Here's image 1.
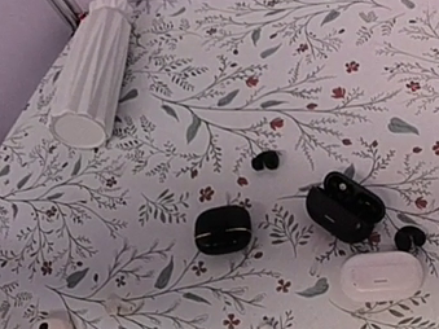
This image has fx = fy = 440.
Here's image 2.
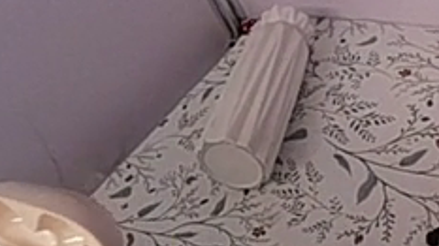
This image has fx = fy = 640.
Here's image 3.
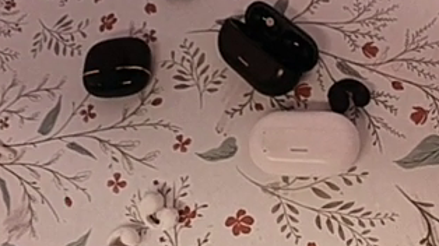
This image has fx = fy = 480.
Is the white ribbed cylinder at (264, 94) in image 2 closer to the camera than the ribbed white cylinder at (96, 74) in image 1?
Nope.

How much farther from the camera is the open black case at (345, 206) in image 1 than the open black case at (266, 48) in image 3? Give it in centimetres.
5.9

